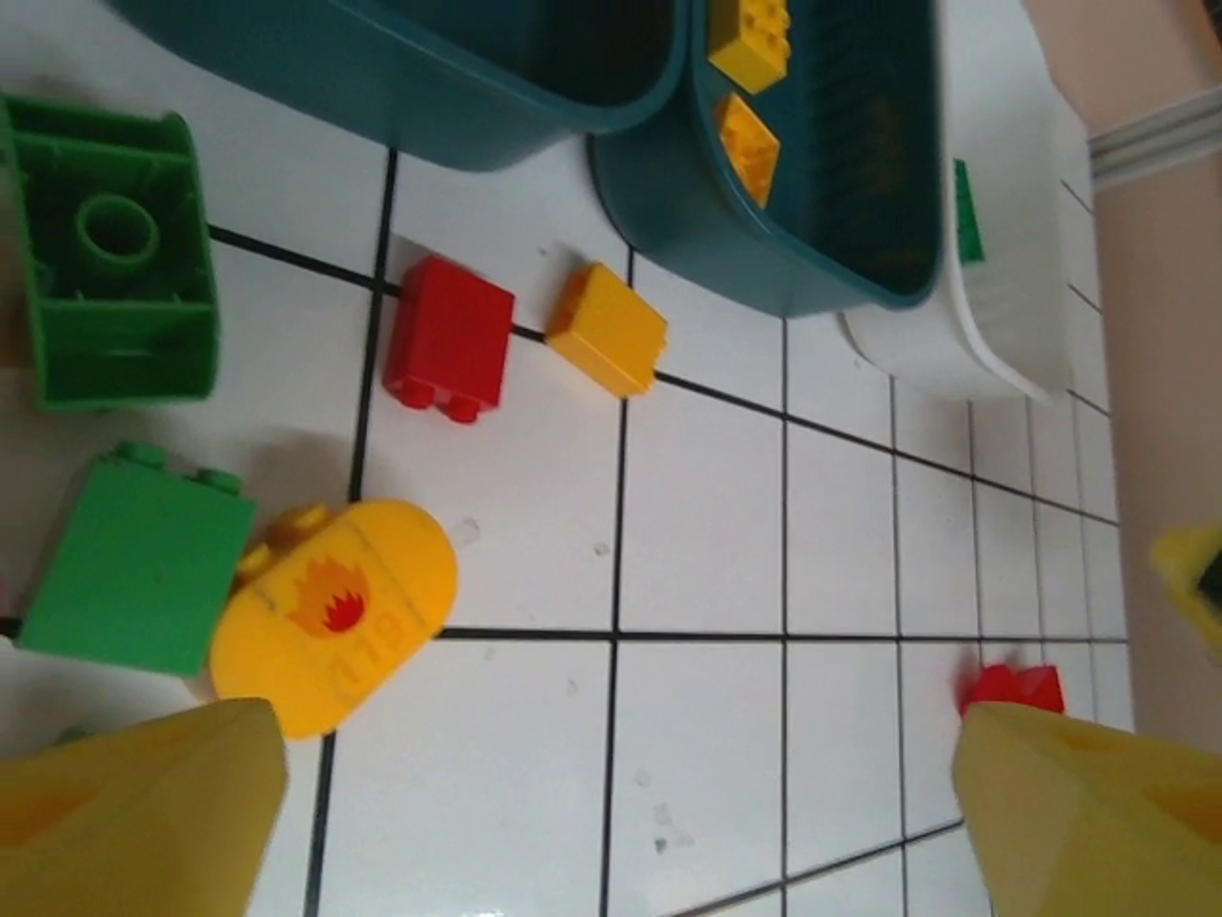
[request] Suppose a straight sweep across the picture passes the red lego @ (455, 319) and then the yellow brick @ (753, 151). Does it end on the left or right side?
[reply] right
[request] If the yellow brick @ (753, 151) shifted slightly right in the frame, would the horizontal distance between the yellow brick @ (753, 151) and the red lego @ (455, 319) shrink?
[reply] no
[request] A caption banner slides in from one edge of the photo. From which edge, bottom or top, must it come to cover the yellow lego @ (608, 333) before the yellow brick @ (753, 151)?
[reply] bottom
